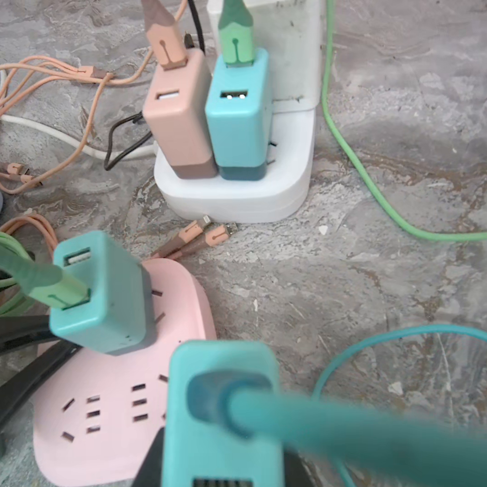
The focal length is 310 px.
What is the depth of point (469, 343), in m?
0.14
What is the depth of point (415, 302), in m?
0.15
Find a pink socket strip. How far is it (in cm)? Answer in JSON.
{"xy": [99, 404], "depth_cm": 15.0}
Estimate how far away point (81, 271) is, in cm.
12.2
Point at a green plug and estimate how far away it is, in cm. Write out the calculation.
Pixel: (236, 19)
Edges: (219, 33), (252, 31)
Apparent size = √((252 - 219)² + (33 - 31)²) = 33 px
Real size ≈ 1.4 cm
Depth = focal length × real size / apparent size = 310 × 1.4 / 33 = 13.2 cm
